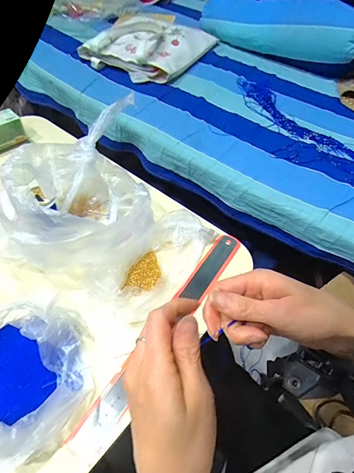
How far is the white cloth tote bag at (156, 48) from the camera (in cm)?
89.1
